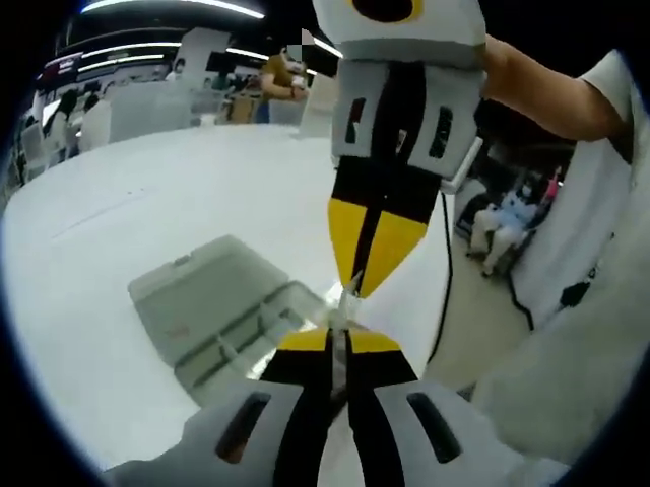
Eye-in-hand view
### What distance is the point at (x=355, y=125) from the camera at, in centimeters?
10.0 centimeters

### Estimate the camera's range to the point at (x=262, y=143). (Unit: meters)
0.777 meters

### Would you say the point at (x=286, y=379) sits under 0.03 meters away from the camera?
No

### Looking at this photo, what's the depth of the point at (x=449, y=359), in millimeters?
1109 millimeters

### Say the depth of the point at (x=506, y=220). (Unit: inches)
74.8 inches

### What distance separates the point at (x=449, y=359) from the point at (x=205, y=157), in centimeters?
166.4 centimeters

